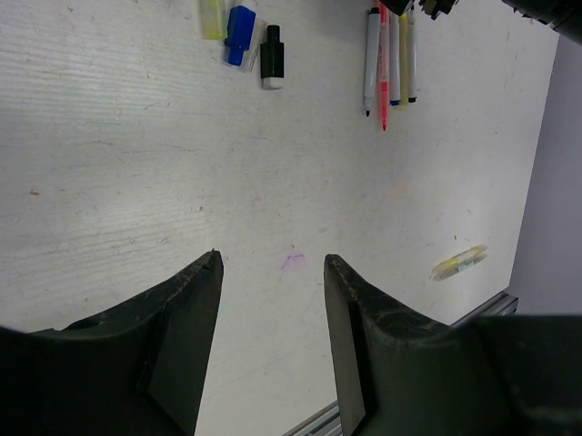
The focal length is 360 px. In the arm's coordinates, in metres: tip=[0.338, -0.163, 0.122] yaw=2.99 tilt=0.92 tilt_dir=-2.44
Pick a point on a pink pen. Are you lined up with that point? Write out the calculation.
Pink pen: at (385, 32)
Where the gripper would land if it went straight down: (166, 216)
Error right in the picture ≈ 0.199 m
Error up in the picture ≈ 0.138 m
Picture right, in the arm's axes = (cos(yaw), sin(yaw)) = (cos(2.99), sin(2.99)) = (-0.989, 0.151)
Picture up, in the arm's axes = (-sin(yaw), cos(yaw)) = (-0.151, -0.989)
Move = error right × picture right + error up × picture up = 0.199 × (-0.989, 0.151) + 0.138 × (-0.151, -0.989) = (-0.218, -0.106) m
Goal = tip + move = (0.338, -0.163) + (-0.218, -0.106) = (0.120, -0.269) m
Length of the move = √((-0.218)² + (-0.106)²) = 0.242 m
Lined up (within 0.02 m)? 0.242 ≥ 0.02, so no
